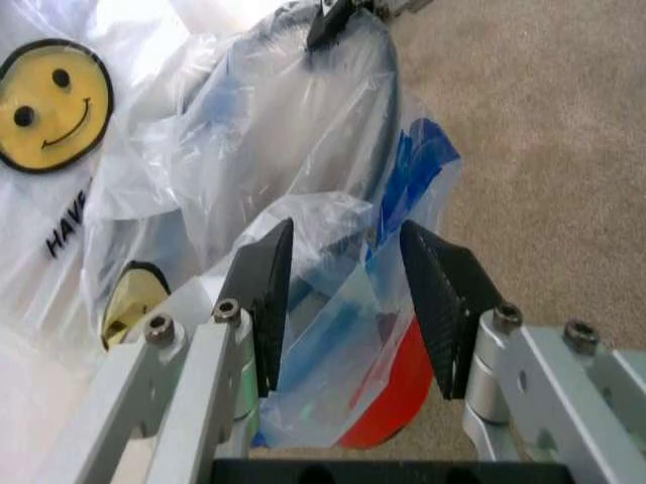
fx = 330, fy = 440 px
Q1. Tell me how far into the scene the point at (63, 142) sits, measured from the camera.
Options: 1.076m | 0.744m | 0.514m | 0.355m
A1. 0.355m

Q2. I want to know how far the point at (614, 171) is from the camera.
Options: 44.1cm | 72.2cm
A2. 44.1cm

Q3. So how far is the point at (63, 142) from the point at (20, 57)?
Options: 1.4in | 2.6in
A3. 2.6in

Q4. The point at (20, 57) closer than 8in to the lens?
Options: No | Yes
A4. No

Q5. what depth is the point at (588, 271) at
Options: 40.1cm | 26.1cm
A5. 40.1cm

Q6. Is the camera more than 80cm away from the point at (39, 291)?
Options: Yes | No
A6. No

